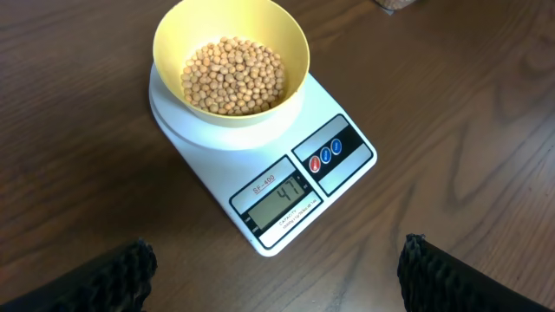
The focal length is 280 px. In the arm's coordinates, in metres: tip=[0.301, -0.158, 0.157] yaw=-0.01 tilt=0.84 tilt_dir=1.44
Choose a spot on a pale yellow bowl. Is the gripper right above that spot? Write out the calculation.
Pale yellow bowl: at (199, 21)
Where the gripper would land: (251, 263)
Error right in the image ≈ -0.059 m
Error up in the image ≈ 0.194 m
Image right, in the arm's axes = (cos(yaw), sin(yaw)) = (cos(-0.01), sin(-0.01)) = (1.000, -0.010)
Image up, in the arm's axes = (-sin(yaw), cos(yaw)) = (0.010, 1.000)
Move = error right × image right + error up × image up = -0.059 × (1.000, -0.010) + 0.194 × (0.010, 1.000) = (-0.057, 0.195) m
Goal = tip + move = (0.301, -0.158) + (-0.057, 0.195) = (0.244, 0.037) m
Length of the move = √((-0.057)² + 0.195²) = 0.203 m
Lined up (within 0.02 m)? 0.203 ≥ 0.02, so no
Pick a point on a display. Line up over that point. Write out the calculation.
Display: at (288, 191)
Where the gripper would land: (251, 263)
Error right in the image ≈ 0.029 m
Error up in the image ≈ 0.060 m
Image right, in the arm's axes = (cos(yaw), sin(yaw)) = (cos(-0.01), sin(-0.01)) = (1.000, -0.010)
Image up, in the arm's axes = (-sin(yaw), cos(yaw)) = (0.010, 1.000)
Move = error right × image right + error up × image up = 0.029 × (1.000, -0.010) + 0.060 × (0.010, 1.000) = (0.030, 0.060) m
Goal = tip + move = (0.301, -0.158) + (0.030, 0.060) = (0.331, -0.098) m
Length of the move = √(0.030² + 0.060²) = 0.067 m
Lined up to begin with (within 0.02 m)? 0.067 ≥ 0.02, so no
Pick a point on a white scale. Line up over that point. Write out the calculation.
White scale: at (276, 167)
Where the gripper would land: (251, 263)
Error right in the image ≈ 0.017 m
Error up in the image ≈ 0.082 m
Image right, in the arm's axes = (cos(yaw), sin(yaw)) = (cos(-0.01), sin(-0.01)) = (1.000, -0.010)
Image up, in the arm's axes = (-sin(yaw), cos(yaw)) = (0.010, 1.000)
Move = error right × image right + error up × image up = 0.017 × (1.000, -0.010) + 0.082 × (0.010, 1.000) = (0.018, 0.082) m
Goal = tip + move = (0.301, -0.158) + (0.018, 0.082) = (0.319, -0.076) m
Length of the move = √(0.018² + 0.082²) = 0.084 m
Lined up to begin with (within 0.02 m)? 0.084 ≥ 0.02, so no
